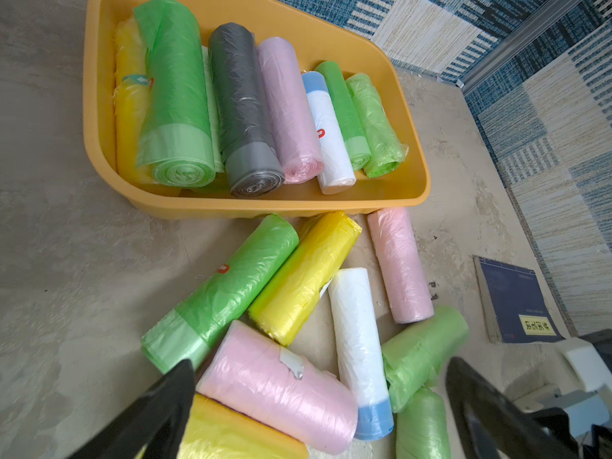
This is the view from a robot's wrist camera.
Check the distance from my fingertips to the darker green roll. I need it in cm. Digits only.
Answer:
14.0
